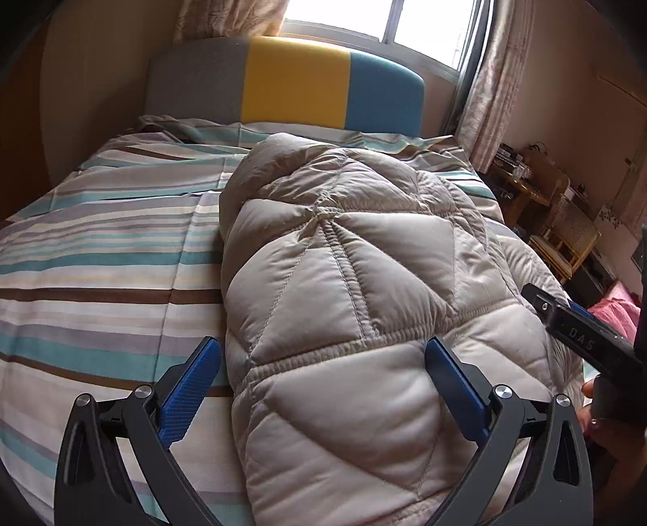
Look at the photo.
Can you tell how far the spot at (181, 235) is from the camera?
25.2 cm
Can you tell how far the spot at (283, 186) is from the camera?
16.7 cm
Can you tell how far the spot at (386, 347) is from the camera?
10.4 cm
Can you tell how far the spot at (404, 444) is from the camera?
7.8 cm
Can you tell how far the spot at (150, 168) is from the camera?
39.9 cm
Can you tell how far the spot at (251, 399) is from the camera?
10.0 cm
